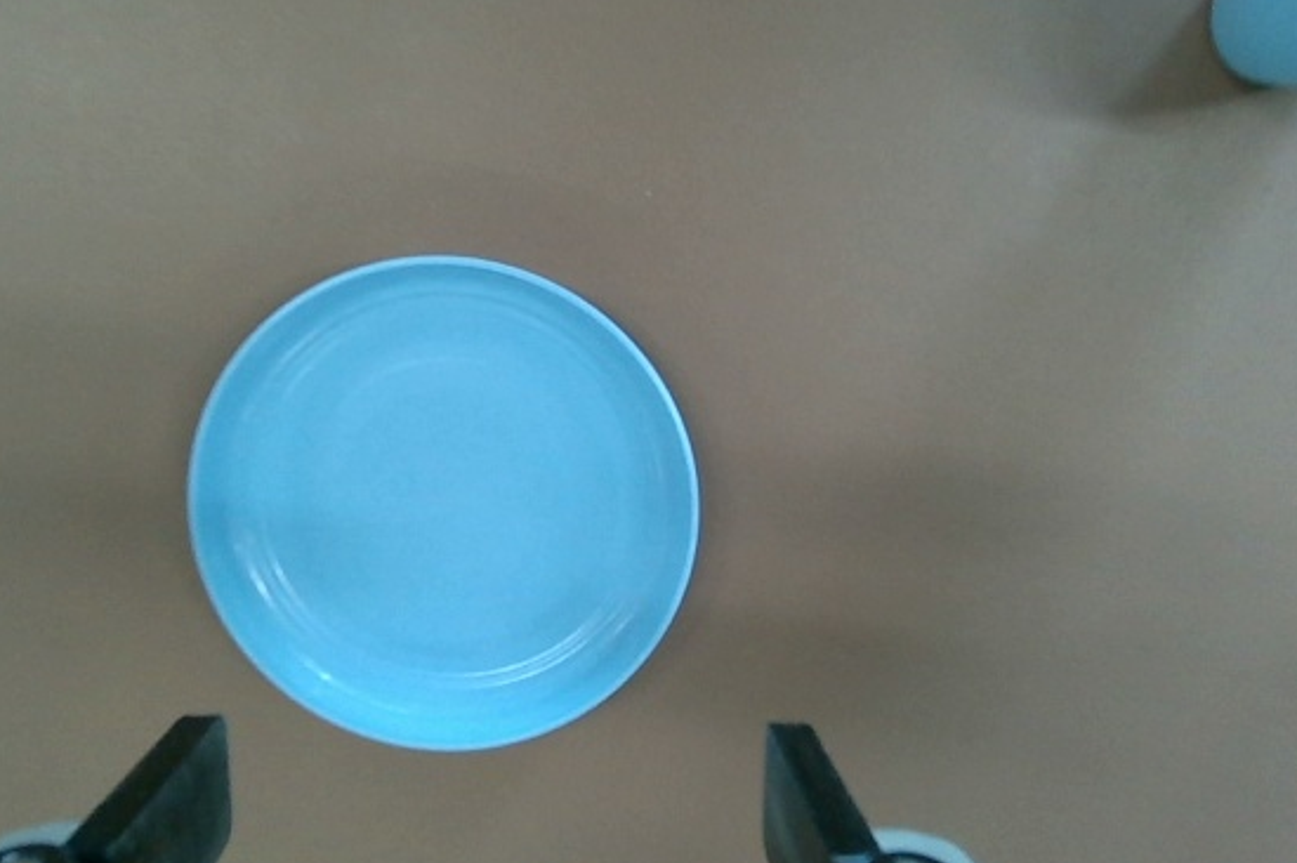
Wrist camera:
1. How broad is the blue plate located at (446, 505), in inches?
about 8.0 inches
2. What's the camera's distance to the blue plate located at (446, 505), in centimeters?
about 37.4 centimeters
